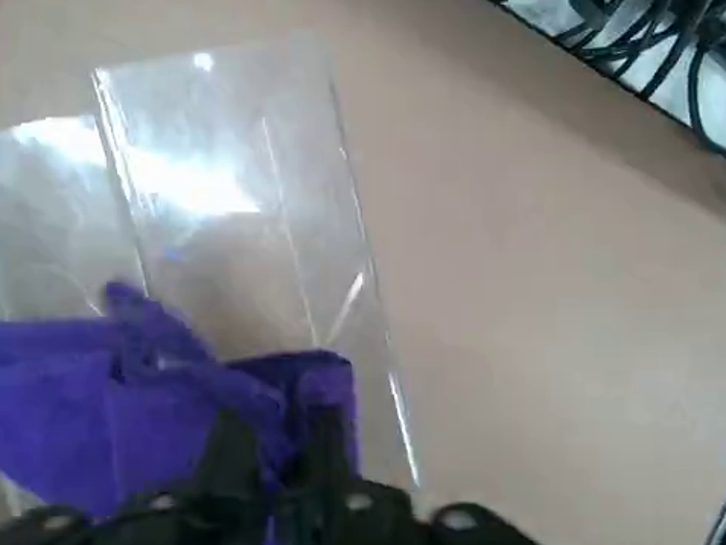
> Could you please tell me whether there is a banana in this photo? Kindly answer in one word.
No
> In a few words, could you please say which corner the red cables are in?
The cables are black, top right.
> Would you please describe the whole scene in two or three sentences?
A black gripper at the bottom of the view is at a crumpled purple cloth, which lies over shiny, clear plastic sheets or sleeves. They rest on a plain beige or light pinkish-brown surface. Some dark cables can be seen in the top right corner.
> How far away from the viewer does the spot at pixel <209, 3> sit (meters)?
roughly 0.321 m
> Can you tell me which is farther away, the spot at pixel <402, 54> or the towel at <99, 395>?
the spot at pixel <402, 54>
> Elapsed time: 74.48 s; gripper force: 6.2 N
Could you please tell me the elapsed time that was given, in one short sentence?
The elapsed time is 74.48 s.
